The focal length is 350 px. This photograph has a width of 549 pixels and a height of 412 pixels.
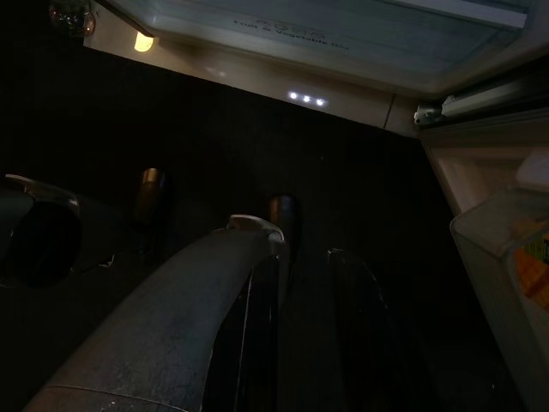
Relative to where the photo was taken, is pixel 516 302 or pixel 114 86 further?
pixel 114 86

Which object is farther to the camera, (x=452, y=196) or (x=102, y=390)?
(x=452, y=196)

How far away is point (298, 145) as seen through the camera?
652 mm

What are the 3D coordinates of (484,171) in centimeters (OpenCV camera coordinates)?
(28.1, -3.9, 46.2)

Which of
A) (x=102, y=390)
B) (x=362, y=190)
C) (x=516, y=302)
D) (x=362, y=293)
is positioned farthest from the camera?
(x=362, y=190)

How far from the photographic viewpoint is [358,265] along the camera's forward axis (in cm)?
9.3

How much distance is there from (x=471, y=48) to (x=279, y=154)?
0.359m

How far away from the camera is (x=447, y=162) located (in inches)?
19.98

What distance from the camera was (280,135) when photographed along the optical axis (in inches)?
25.73

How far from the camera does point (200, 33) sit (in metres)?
0.547

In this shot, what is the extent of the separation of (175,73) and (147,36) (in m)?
0.076

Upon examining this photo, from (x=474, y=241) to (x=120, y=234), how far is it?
0.494m

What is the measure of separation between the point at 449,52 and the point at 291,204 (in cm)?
35.5

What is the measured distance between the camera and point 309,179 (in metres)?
0.657

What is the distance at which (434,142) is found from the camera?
20.09 inches

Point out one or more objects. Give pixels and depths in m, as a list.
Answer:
- door bin (505,258): 0.216 m

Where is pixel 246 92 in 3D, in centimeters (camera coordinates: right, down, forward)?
(-5.4, -20.4, 64.9)

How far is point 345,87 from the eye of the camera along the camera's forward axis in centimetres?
62.7
